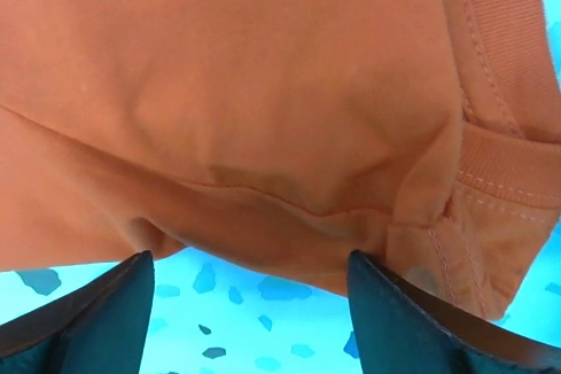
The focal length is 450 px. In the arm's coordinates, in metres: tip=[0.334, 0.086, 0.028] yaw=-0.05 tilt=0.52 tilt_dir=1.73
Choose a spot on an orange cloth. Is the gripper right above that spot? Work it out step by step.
Orange cloth: pixel (281, 100)
Spot straight below the gripper: (251, 258)
Gap right in the image ≈ 0.009 m
Gap up in the image ≈ 0.053 m
Image right, in the arm's axes = (cos(yaw), sin(yaw)) = (cos(-0.05), sin(-0.05)) = (0.999, -0.050)
Image up, in the arm's axes = (-sin(yaw), cos(yaw)) = (0.050, 0.999)
Move = gap right × image right + gap up × image up = 0.009 × (0.999, -0.050) + 0.053 × (0.050, 0.999) = (0.012, 0.052) m
New position = tip + move = (0.334, 0.086) + (0.012, 0.052) = (0.346, 0.138) m
Length of the move = √(0.012² + 0.052²) = 0.053 m
Lined up (within 0.02 m)? 0.053 ≥ 0.02, so no
